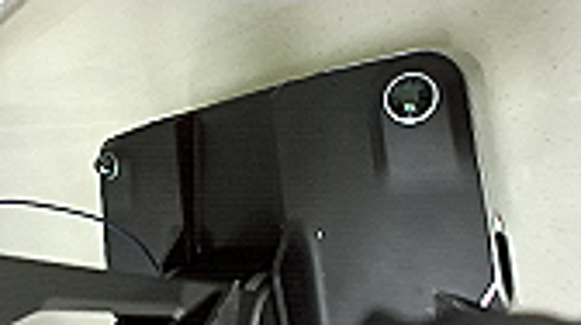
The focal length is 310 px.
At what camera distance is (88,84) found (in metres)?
1.058

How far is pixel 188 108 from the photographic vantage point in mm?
864

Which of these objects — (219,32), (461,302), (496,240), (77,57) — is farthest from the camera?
(77,57)

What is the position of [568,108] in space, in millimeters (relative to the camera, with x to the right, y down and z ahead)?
(441, -85, 492)

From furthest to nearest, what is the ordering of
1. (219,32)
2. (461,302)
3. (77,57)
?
(77,57) → (219,32) → (461,302)

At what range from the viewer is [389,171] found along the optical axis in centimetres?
35.0

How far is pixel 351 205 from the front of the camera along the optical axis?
0.371 m

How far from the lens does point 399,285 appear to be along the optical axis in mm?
349

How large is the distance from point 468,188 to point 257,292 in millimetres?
255

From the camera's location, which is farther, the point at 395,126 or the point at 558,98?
the point at 558,98

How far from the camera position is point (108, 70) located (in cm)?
99.6

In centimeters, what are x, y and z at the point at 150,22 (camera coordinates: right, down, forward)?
(-39.6, -39.9, 88.7)

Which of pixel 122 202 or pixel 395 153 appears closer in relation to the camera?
pixel 395 153

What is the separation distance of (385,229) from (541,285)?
1.287 ft

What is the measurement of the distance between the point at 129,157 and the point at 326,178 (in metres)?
0.393

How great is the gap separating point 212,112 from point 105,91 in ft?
2.244

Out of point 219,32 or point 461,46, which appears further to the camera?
point 219,32

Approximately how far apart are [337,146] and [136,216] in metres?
0.402

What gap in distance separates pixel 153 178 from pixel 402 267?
0.422 meters

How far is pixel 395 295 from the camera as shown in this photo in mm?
350

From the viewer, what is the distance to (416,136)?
1.092ft

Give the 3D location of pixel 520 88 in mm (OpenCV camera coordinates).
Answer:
(382, -123, 517)

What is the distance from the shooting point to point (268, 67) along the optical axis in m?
0.731
